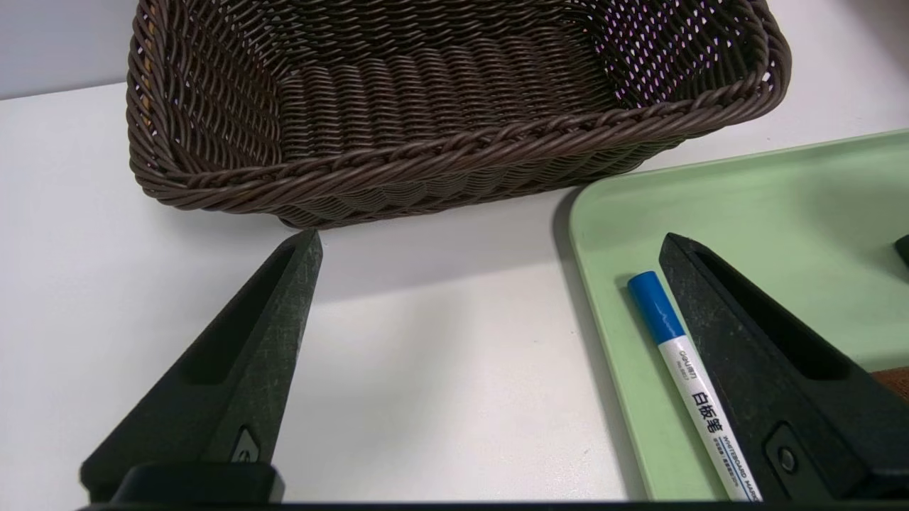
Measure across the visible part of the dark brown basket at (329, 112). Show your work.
Physical size ≈ 28.0 cm
Edge pixels: (127, 113), (763, 113)
Size in pixels = 763 - 127 = 636 px
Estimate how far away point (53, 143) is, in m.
0.332
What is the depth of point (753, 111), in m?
0.197
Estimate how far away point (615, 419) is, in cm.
23.5
